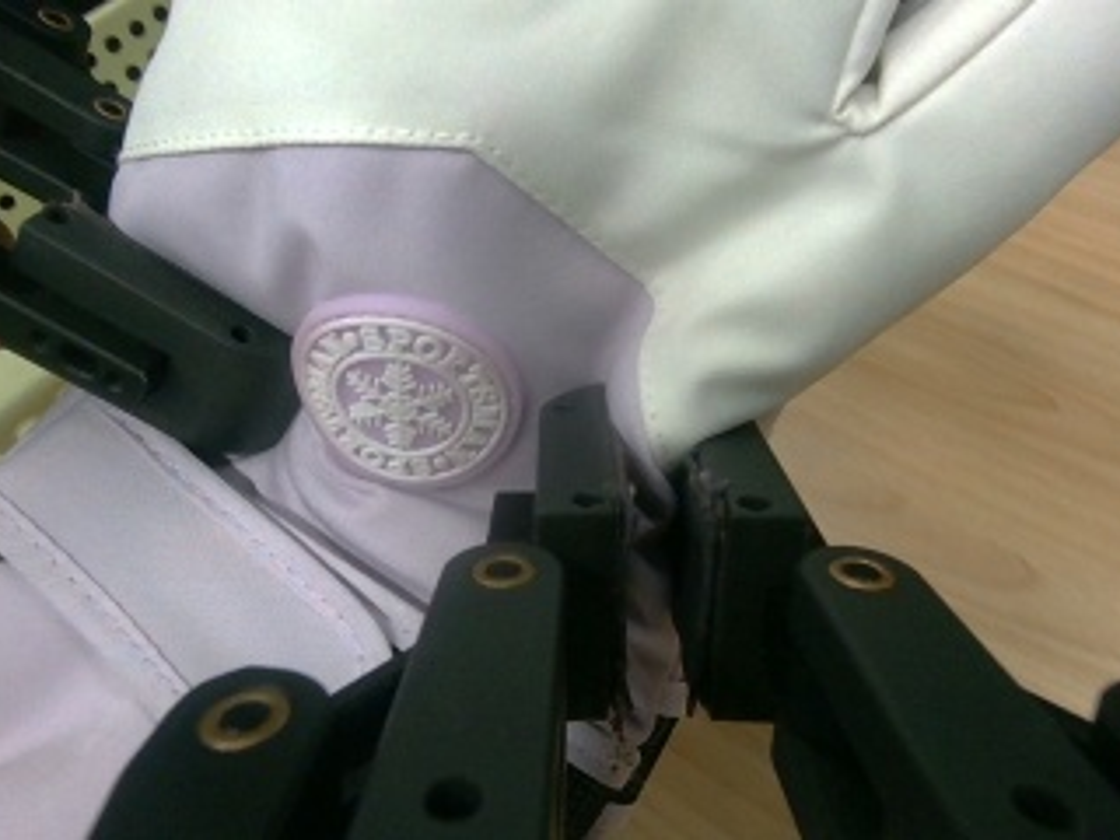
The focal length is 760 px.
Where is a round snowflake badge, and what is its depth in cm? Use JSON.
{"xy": [407, 390], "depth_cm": 9.2}
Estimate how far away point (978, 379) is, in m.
0.265
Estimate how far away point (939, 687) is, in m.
0.054
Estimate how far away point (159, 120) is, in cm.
8.4
